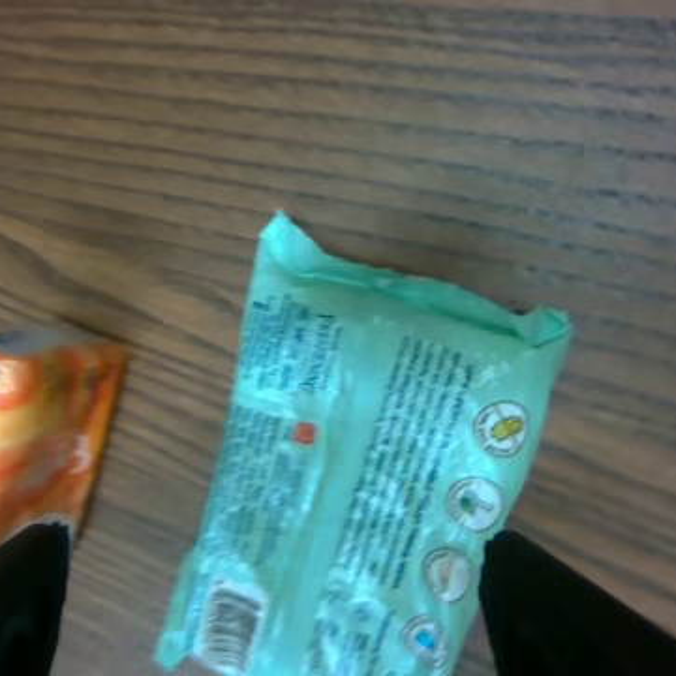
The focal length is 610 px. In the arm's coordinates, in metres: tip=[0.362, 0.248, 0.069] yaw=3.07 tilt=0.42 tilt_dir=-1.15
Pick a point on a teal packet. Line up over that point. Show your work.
Teal packet: at (393, 384)
Going straight down, the gripper lands at: (325, 464)
Offset right in the picture ≈ 0.016 m
Offset up in the picture ≈ 0.020 m
Picture right, in the arm's axes = (cos(yaw), sin(yaw)) = (cos(3.07), sin(3.07)) = (-0.997, 0.072)
Picture up, in the arm's axes = (-sin(yaw), cos(yaw)) = (-0.072, -0.997)
Move = offset right * picture right + offset up * picture up = 0.016 * (-0.997, 0.072) + 0.020 * (-0.072, -0.997) = (-0.017, -0.019) m
New position = tip + move = (0.362, 0.248) + (-0.017, -0.019) = (0.345, 0.229) m
Length of the move = sqrt((-0.017)^2 + (-0.019)^2) = 0.025 m
Lined up to begin with (within 0.02 m)? 0.025 >= 0.02, so no
